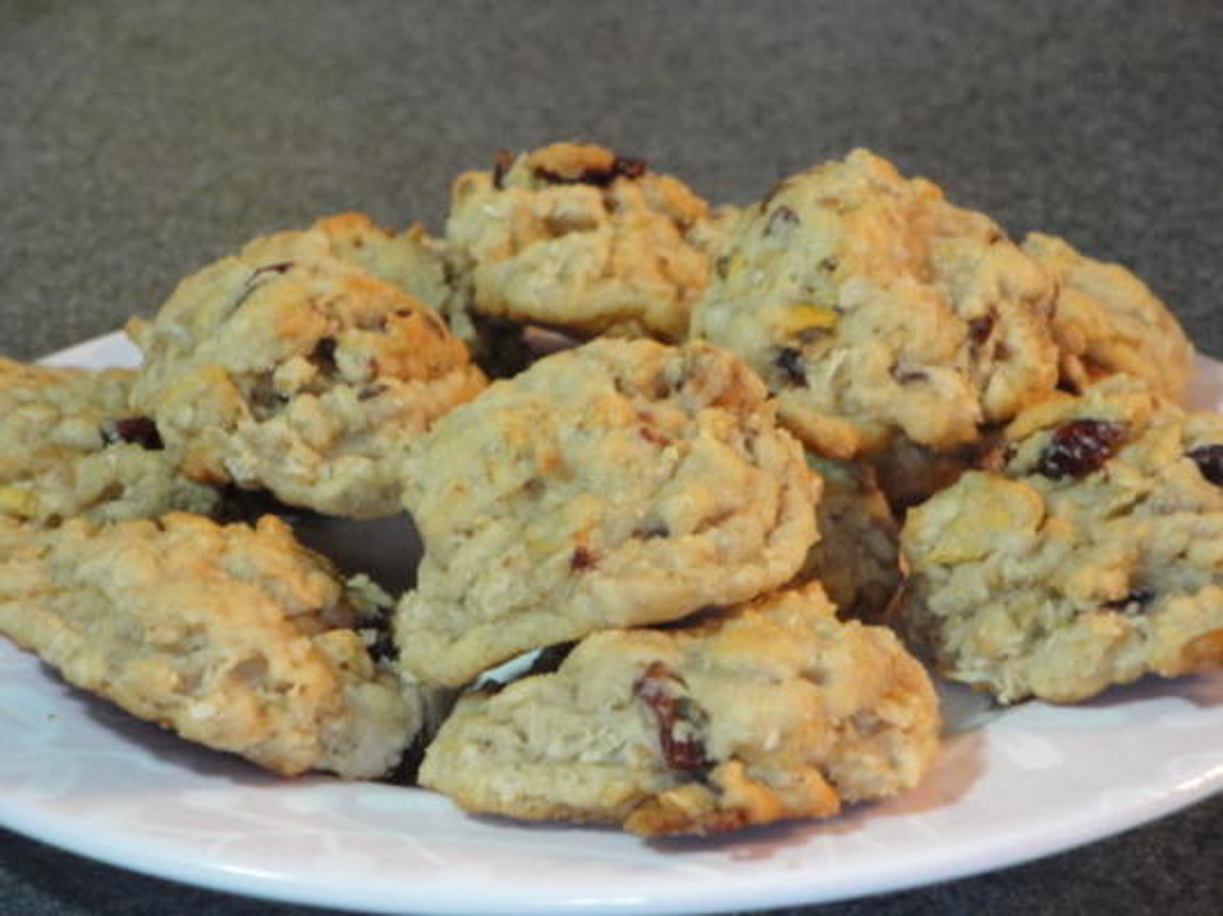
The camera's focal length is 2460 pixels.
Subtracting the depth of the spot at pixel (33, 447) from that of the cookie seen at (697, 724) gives -6 cm.
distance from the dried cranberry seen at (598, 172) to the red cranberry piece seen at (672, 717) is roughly 13 cm
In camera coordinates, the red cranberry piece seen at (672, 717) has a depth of 29 cm.
